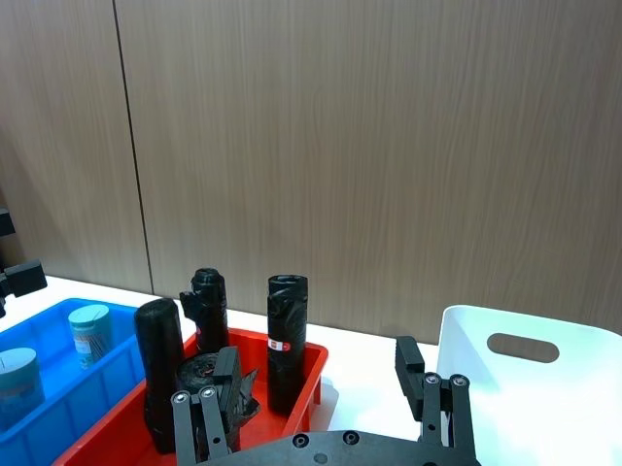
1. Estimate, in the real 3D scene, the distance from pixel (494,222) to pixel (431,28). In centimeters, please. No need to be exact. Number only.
26
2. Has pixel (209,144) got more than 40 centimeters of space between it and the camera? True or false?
true
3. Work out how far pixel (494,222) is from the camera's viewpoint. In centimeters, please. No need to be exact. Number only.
52
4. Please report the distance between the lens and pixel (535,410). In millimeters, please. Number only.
458
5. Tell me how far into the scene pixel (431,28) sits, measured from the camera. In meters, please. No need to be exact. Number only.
0.47
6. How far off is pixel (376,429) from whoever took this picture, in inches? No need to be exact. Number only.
17
